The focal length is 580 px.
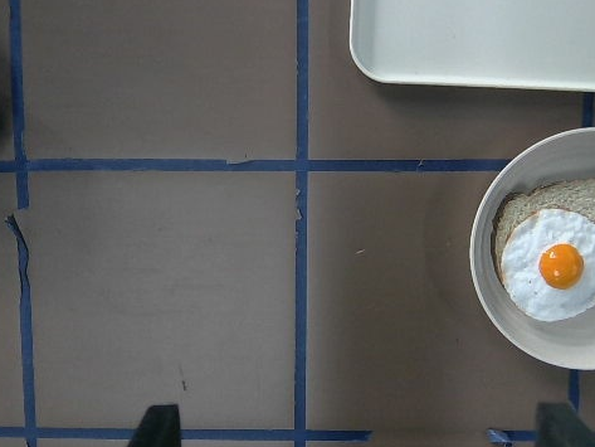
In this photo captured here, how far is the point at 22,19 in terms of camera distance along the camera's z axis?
1.604ft

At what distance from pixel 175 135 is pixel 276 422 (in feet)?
0.88

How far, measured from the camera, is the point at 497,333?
50.6 centimetres

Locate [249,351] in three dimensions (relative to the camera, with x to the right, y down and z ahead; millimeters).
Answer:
(-42, 113, 516)

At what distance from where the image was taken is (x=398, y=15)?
0.48m

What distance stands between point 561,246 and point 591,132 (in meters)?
0.09

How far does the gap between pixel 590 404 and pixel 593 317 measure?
0.08 m

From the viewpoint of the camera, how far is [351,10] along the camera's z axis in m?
0.47

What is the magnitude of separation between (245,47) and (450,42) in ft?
0.56

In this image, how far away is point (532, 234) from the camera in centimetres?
47.1

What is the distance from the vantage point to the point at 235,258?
506 millimetres

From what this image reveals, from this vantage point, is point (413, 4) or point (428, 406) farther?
point (428, 406)

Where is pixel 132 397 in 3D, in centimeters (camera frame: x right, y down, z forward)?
(-14.6, 15.4, 52.4)

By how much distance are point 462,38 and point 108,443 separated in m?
0.47

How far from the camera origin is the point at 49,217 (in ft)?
1.67

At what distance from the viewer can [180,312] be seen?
20.22 inches

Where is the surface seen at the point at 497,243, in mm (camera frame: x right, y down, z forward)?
(166, 17, 481)

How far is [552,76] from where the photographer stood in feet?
1.57

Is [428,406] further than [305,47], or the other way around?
[428,406]

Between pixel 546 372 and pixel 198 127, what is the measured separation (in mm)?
369
